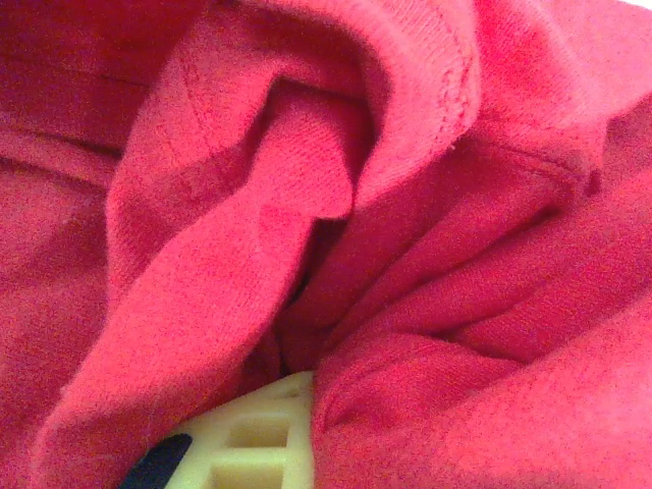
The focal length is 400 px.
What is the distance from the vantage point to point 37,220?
10.6 centimetres

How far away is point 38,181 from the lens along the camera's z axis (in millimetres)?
108

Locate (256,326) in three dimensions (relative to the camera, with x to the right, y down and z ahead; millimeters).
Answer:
(-10, 12, 63)

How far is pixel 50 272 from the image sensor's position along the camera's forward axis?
0.105 m

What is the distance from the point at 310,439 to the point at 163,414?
2.3 centimetres

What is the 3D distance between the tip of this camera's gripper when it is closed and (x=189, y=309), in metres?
0.047

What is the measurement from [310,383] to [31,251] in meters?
0.082

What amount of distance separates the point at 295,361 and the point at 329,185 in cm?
4.6

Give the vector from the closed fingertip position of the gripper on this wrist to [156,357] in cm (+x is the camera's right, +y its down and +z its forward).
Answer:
(-2.4, -1.9, -3.7)

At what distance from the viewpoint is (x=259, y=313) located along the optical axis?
62 millimetres

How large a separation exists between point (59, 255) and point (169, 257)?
2.60 inches

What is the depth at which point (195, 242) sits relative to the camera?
0.061 meters

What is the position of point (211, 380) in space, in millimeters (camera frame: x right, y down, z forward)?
(-17, 21, 62)

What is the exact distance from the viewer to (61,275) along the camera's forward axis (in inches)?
4.16

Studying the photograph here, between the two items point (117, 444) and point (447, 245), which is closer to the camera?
point (117, 444)

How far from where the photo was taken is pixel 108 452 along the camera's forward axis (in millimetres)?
58

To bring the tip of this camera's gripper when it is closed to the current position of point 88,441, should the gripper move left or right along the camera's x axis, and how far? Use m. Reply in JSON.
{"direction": "left", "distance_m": 0.033}

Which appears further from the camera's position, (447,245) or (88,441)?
(447,245)

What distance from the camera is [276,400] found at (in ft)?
0.248

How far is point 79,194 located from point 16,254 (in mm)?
22

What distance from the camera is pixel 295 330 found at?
0.092 m

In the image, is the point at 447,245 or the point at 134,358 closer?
the point at 134,358

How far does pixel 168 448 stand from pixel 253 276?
0.029 m

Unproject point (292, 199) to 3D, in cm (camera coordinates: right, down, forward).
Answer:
(-0.4, -0.8, 6.4)
